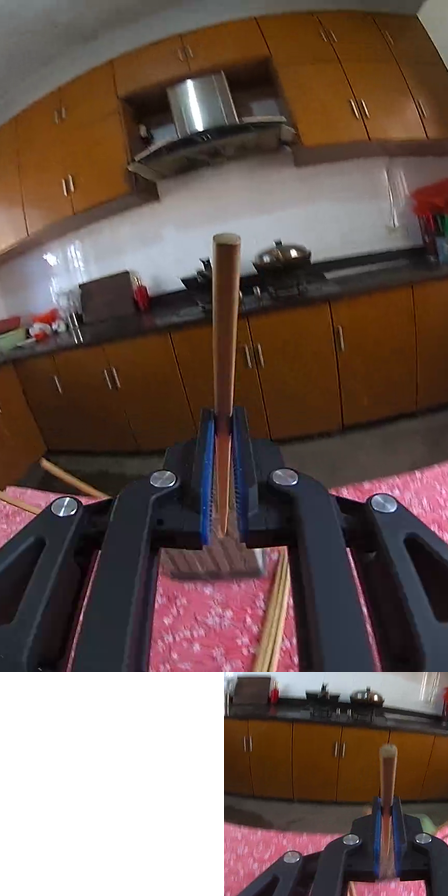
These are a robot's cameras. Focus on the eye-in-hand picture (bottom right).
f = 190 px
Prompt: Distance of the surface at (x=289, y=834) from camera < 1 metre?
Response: Yes.

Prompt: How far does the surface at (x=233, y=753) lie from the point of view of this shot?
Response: Approximately 1.50 metres.

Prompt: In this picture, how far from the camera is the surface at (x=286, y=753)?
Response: Approximately 1.51 metres.

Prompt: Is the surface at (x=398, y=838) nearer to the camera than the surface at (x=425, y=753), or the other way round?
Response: The surface at (x=398, y=838).

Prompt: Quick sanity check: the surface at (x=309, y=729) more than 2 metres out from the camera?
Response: No.

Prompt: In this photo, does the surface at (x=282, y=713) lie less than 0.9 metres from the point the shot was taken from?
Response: No.

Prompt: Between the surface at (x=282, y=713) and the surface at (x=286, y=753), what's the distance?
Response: Approximately 0.32 metres.

